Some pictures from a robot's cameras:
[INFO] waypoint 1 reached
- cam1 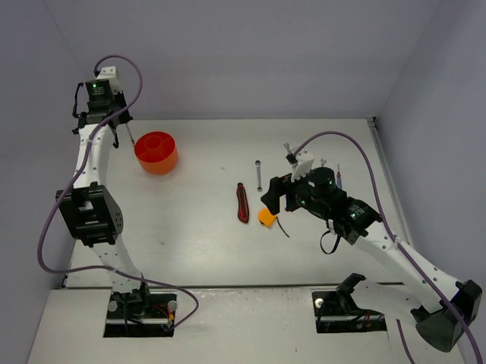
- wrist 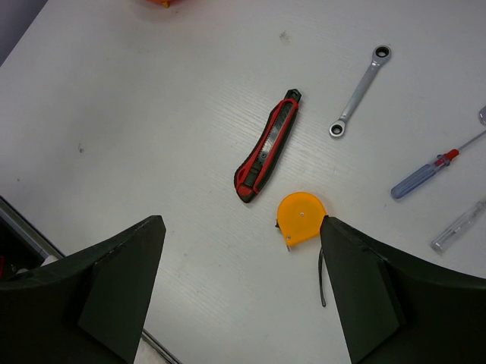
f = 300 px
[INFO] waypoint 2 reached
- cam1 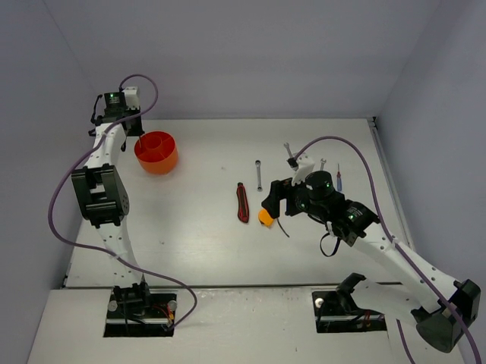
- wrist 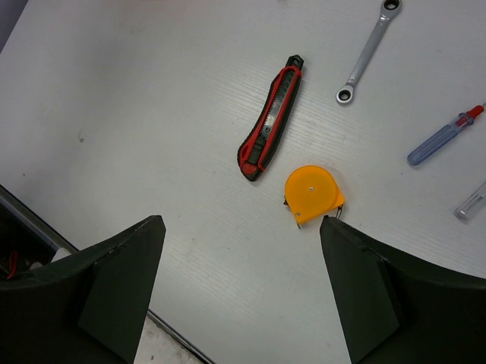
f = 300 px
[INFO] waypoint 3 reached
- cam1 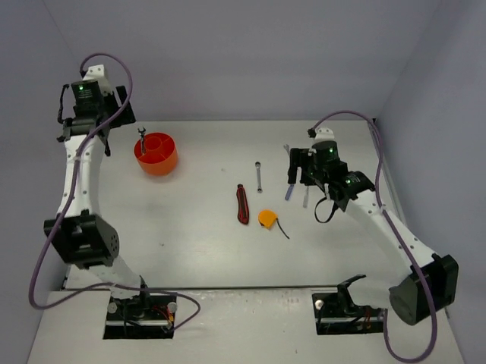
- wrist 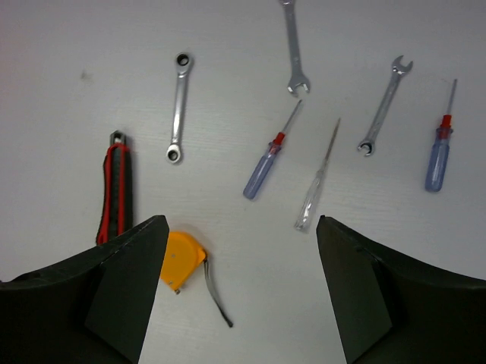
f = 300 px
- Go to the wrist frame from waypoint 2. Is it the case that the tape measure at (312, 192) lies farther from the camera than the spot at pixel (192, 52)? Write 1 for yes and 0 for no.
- 0
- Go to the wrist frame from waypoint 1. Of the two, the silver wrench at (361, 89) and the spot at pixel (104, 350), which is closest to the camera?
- the spot at pixel (104, 350)
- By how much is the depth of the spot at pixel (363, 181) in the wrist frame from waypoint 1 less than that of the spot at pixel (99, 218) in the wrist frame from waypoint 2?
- 7.2 cm
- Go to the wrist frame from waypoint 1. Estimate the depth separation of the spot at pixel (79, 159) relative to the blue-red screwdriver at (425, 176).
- approximately 13.7 cm
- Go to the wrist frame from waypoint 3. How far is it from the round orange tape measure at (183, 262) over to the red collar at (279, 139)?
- approximately 17.3 cm
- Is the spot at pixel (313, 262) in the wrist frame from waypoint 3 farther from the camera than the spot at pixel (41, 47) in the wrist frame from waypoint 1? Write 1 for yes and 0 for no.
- 0
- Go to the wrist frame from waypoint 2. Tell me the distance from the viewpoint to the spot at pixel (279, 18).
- approximately 38.7 cm
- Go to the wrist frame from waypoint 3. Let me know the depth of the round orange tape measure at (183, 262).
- approximately 33.1 cm
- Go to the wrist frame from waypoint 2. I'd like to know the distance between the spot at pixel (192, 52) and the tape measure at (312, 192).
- approximately 26.2 cm
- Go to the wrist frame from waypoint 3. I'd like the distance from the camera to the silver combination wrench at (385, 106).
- approximately 33.5 cm
